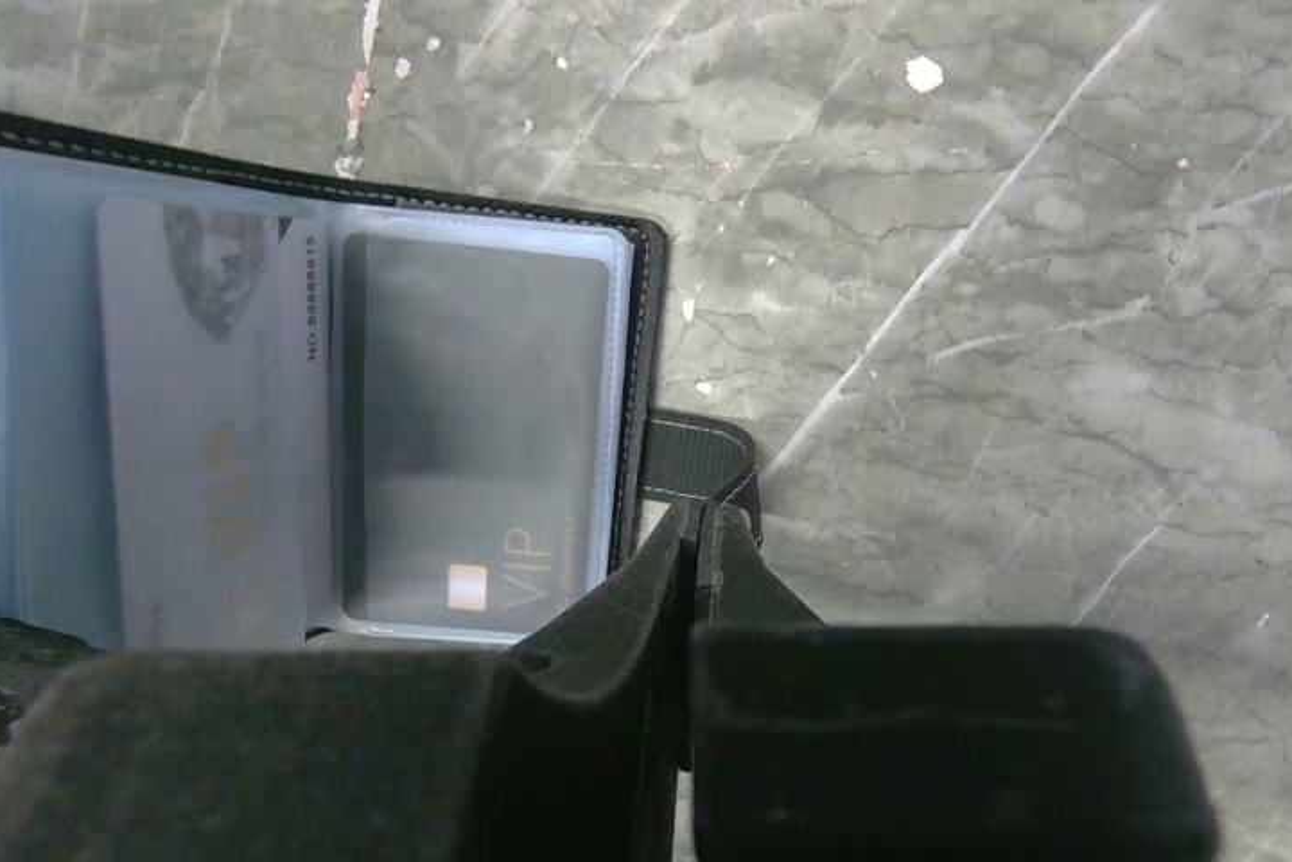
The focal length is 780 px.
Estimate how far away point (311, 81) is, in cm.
17.2
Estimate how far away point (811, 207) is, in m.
0.17
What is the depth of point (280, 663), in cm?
3.3
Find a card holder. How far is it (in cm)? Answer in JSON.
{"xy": [144, 246], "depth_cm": 12.4}
